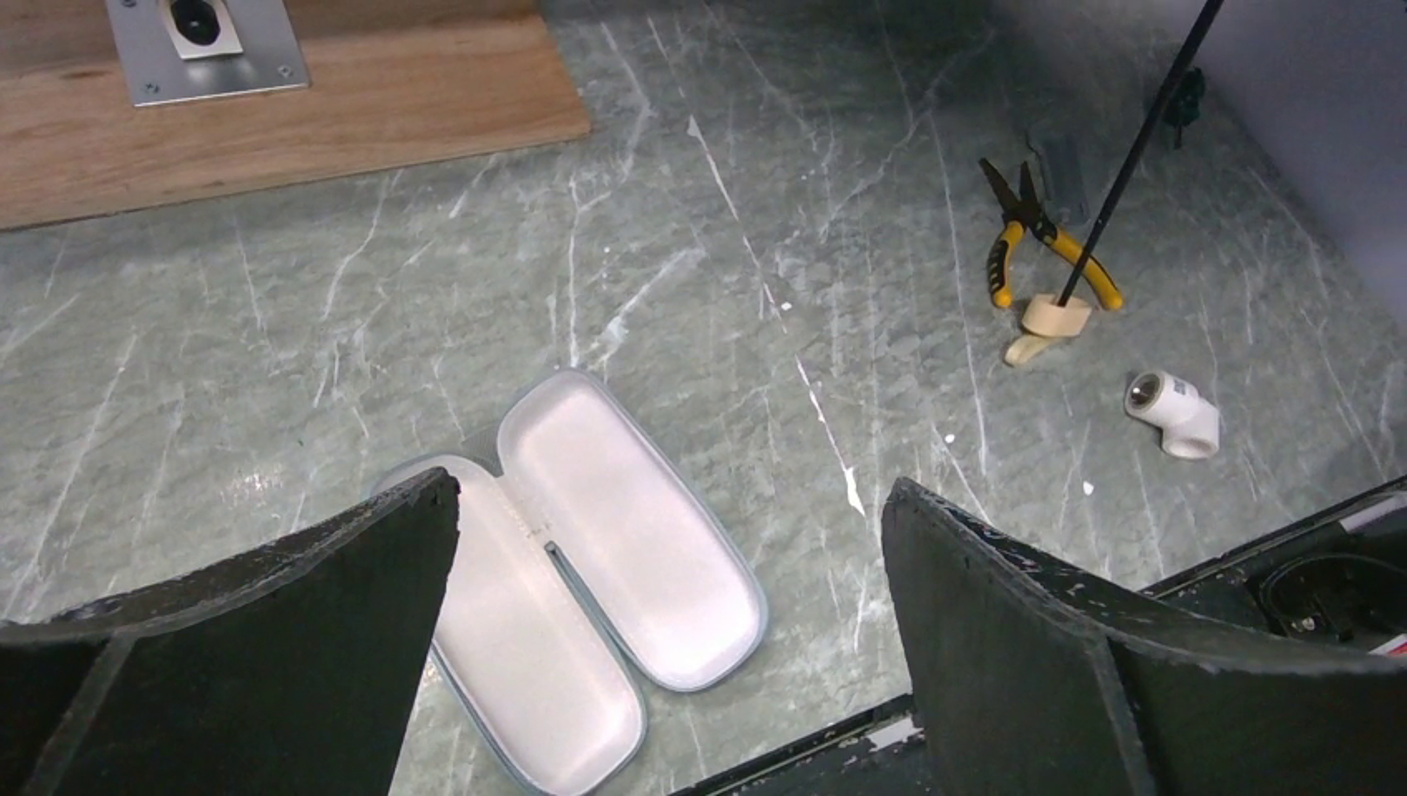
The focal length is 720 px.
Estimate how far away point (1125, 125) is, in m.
0.68
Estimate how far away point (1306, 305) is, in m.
0.63
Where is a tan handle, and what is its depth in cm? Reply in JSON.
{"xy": [1054, 315], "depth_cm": 51.8}
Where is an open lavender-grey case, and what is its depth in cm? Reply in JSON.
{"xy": [581, 582], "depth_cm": 38.6}
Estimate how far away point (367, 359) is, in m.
0.41
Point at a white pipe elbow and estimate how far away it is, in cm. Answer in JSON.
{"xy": [1170, 412], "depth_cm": 50.1}
